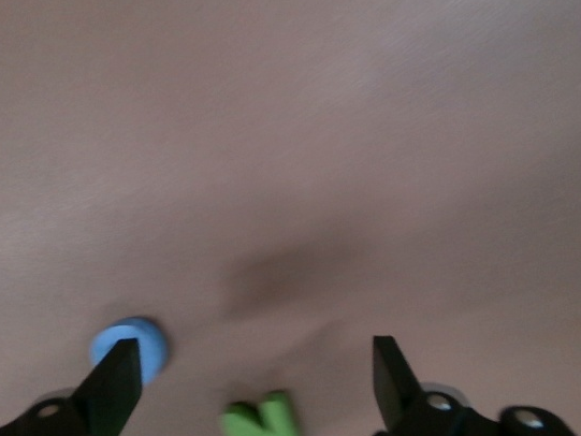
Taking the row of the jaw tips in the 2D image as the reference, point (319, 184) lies above it.
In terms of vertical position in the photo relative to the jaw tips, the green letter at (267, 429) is further down.
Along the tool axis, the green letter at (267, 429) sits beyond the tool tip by 0.9 inches.
